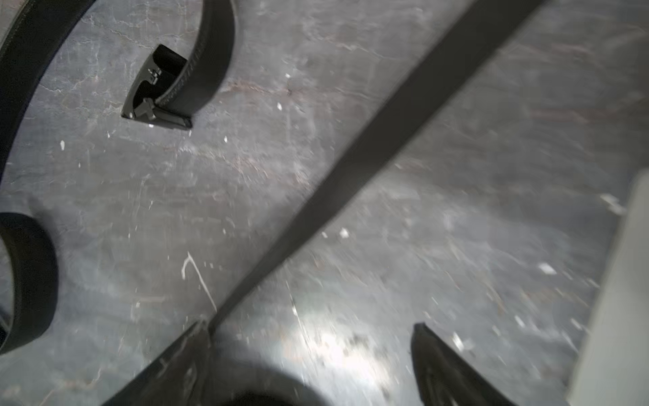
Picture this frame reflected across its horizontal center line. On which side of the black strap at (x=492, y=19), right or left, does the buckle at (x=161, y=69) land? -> Left.
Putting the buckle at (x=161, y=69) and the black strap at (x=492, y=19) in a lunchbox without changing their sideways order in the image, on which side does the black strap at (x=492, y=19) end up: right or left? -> Right.
